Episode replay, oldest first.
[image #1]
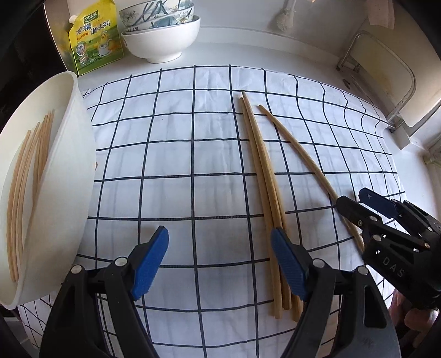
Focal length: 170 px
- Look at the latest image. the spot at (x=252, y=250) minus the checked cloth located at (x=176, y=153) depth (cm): -2.7
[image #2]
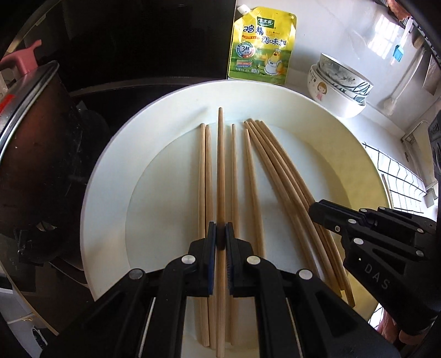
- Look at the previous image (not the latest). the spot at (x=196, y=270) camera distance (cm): 11.9
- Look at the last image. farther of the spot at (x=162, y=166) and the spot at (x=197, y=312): spot at (x=162, y=166)
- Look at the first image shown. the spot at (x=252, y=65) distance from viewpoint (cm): 23.7
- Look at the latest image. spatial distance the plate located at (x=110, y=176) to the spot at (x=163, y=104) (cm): 8.2
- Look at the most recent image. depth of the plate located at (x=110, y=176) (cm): 11.8
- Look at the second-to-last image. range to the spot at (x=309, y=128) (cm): 18.5
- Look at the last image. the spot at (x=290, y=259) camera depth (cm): 13.9
